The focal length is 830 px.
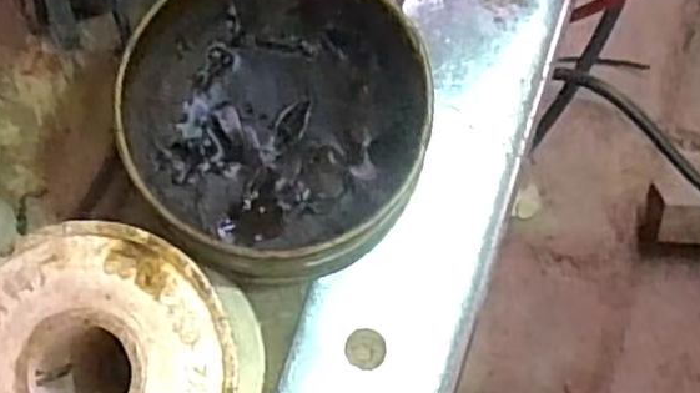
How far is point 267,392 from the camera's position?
0.635ft

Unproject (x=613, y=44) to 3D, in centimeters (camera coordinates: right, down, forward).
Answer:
(16.9, -9.7, 54.7)

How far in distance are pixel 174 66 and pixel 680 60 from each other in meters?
0.444

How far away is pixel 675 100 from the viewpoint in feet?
1.772

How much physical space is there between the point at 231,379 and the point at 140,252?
0.094 feet

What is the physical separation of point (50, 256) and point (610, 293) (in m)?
0.432

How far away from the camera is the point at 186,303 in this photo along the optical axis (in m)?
0.149

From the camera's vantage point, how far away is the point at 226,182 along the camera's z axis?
18.2 centimetres

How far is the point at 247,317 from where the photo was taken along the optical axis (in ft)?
0.637

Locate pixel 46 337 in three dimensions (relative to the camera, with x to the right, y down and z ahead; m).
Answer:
(-0.055, 0.026, 0.148)

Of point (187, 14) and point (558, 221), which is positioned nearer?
point (187, 14)

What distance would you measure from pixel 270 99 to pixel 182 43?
0.023 metres

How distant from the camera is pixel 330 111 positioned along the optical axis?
18.8 centimetres

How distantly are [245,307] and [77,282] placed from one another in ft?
0.173

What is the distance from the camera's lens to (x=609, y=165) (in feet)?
1.760

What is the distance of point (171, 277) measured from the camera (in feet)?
0.492

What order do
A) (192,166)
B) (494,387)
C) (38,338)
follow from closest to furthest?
(38,338) → (192,166) → (494,387)

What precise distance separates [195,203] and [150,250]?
0.029m

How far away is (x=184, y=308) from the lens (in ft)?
0.489

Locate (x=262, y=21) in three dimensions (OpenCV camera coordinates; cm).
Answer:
(-2.0, -3.9, 18.9)

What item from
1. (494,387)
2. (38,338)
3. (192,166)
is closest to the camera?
(38,338)

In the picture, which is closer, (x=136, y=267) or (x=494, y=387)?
(x=136, y=267)

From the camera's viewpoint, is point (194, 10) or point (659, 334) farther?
point (659, 334)
